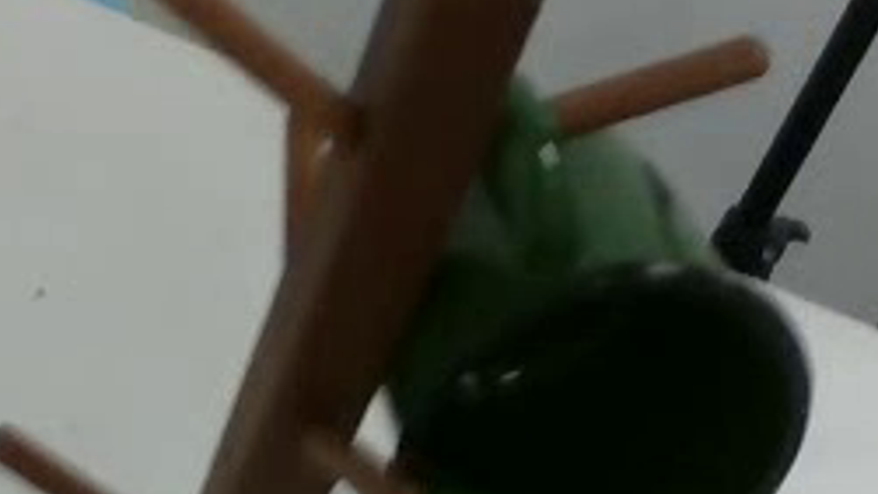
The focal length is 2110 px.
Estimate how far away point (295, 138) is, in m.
0.481
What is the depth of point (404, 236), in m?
0.434
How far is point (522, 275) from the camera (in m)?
0.432
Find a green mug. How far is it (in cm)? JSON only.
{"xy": [596, 387], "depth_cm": 46.1}
